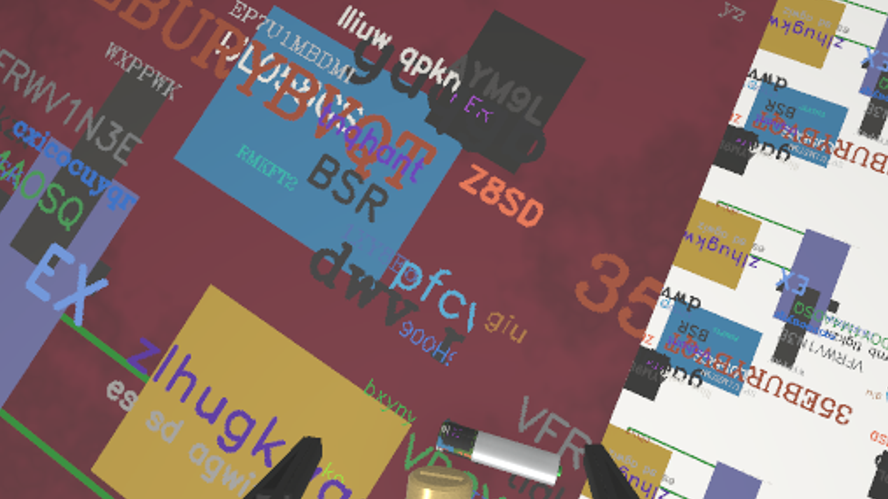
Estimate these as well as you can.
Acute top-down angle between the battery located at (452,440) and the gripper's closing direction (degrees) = 13°
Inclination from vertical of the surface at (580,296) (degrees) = 90°
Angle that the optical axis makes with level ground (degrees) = 79°
